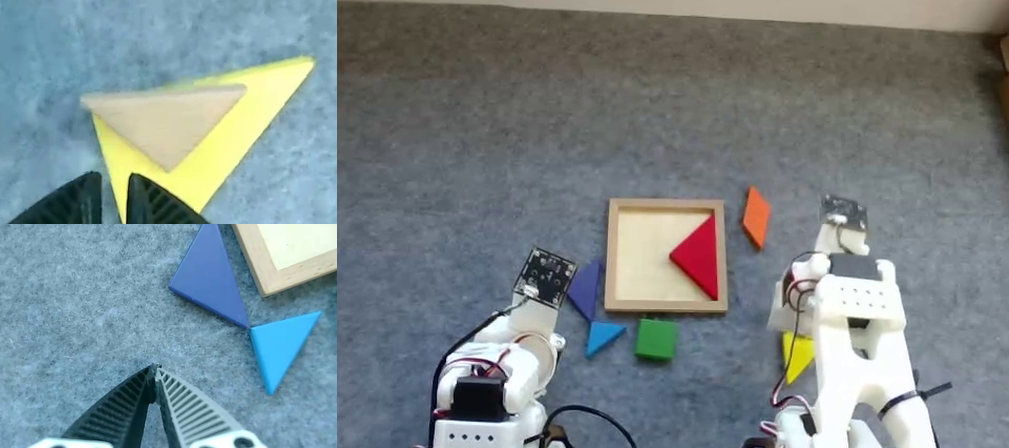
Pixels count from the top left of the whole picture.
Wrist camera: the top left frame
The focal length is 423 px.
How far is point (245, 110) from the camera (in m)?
0.133
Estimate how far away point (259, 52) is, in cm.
13.2
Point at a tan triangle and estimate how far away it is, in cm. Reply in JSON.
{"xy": [166, 120], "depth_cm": 12.9}
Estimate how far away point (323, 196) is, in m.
0.150
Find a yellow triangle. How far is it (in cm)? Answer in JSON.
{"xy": [231, 134], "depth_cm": 13.6}
